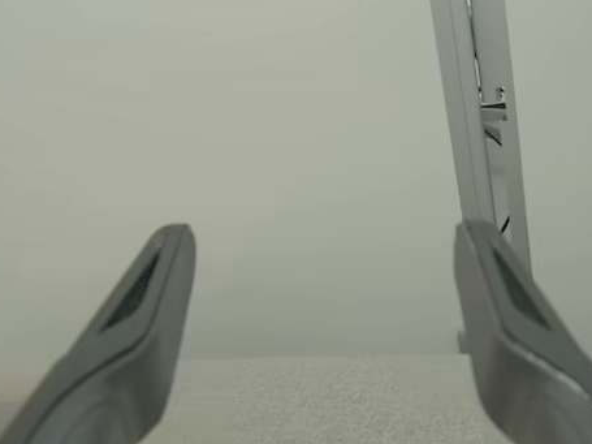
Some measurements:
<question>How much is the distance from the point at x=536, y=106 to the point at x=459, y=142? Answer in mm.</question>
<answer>86 mm</answer>
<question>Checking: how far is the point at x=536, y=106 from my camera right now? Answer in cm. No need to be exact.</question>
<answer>64 cm</answer>
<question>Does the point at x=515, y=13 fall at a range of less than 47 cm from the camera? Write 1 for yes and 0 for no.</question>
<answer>0</answer>
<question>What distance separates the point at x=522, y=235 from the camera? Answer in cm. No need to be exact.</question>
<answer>69 cm</answer>
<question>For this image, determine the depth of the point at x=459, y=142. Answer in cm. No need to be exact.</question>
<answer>67 cm</answer>
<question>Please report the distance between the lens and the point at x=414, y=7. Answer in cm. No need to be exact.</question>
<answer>64 cm</answer>
